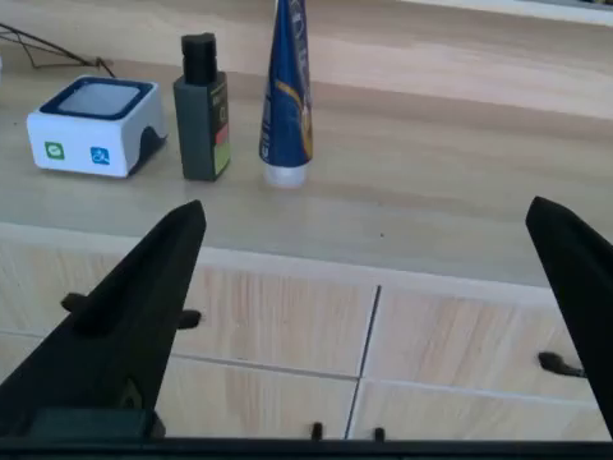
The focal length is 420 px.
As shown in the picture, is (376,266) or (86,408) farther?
(376,266)

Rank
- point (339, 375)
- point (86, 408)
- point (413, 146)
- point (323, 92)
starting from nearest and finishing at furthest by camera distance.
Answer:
point (86, 408)
point (339, 375)
point (413, 146)
point (323, 92)

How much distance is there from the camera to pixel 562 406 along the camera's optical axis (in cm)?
41.7

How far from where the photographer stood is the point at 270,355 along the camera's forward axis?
40.5cm

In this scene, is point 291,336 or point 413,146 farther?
point 413,146

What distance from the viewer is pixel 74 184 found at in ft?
1.352

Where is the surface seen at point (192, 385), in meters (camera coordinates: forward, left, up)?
(0.449, 0.120, -0.165)

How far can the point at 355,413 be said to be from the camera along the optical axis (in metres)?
0.447

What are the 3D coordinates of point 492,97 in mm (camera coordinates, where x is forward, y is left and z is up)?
(651, -301, 214)

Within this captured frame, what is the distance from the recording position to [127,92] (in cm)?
45.0

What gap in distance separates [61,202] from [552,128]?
631 mm

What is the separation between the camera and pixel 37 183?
0.412m

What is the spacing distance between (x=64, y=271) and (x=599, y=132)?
0.706 meters

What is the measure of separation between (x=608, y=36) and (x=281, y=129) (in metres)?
0.538

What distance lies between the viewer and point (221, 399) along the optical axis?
456 millimetres

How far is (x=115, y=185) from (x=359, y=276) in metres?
0.252

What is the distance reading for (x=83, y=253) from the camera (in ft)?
1.178

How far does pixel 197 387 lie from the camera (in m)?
0.451

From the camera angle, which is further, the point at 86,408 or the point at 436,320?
the point at 436,320

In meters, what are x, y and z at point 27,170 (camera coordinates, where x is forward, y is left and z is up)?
(0.432, 0.276, 0.059)

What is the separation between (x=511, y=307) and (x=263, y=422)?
11.75 inches

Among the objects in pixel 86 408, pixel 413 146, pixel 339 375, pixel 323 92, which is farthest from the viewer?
pixel 323 92

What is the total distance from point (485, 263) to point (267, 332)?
8.06 inches
